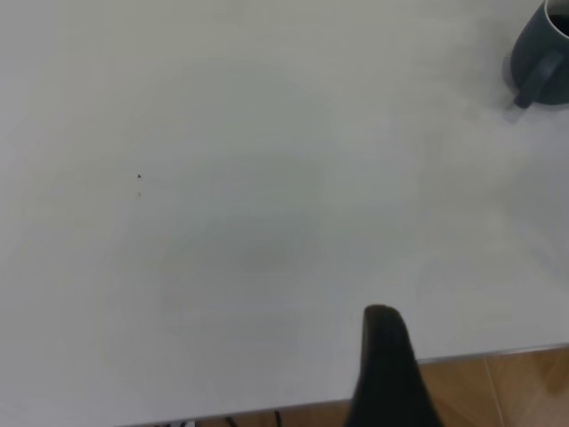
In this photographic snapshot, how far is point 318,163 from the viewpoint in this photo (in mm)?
552

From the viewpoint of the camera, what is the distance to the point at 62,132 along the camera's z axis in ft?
1.87

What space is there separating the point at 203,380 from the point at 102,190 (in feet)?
0.70

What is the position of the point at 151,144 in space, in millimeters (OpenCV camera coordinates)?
(-143, -78, 563)

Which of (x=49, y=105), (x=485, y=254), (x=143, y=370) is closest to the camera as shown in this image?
(x=143, y=370)

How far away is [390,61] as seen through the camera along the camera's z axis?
60.8 centimetres

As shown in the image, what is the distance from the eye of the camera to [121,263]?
1.664 feet

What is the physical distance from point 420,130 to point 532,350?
0.783ft

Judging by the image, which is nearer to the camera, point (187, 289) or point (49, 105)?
point (187, 289)

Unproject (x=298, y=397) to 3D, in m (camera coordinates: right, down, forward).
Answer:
(0.006, 0.148, 0.455)

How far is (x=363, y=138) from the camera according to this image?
0.56 m

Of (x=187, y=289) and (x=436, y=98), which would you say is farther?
(x=436, y=98)

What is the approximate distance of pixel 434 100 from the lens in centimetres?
58.5

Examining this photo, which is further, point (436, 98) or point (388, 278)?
point (436, 98)

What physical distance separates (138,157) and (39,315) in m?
0.18

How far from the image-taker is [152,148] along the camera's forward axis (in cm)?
56.1

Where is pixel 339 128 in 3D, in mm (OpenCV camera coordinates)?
(51, -96, 570)

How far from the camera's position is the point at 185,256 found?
1.672 feet

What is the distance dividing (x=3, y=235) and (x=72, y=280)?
86 millimetres

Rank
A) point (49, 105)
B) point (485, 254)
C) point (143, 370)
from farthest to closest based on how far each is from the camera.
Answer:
point (49, 105) → point (485, 254) → point (143, 370)

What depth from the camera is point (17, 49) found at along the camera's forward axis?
24.36 inches

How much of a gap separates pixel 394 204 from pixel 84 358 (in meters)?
0.32

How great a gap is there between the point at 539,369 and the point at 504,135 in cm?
96.5
